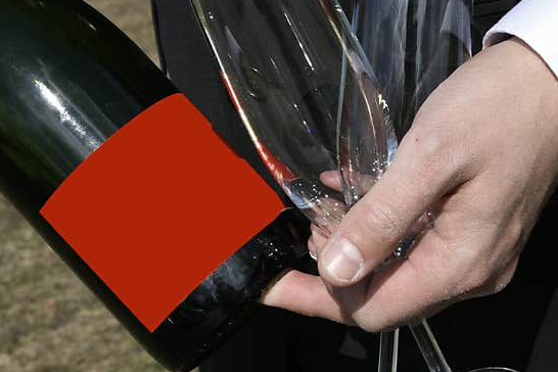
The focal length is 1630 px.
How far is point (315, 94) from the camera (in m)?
0.667
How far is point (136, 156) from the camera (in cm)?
67.6
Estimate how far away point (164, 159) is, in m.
0.674
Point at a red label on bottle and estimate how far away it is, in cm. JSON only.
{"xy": [159, 208], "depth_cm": 66.9}
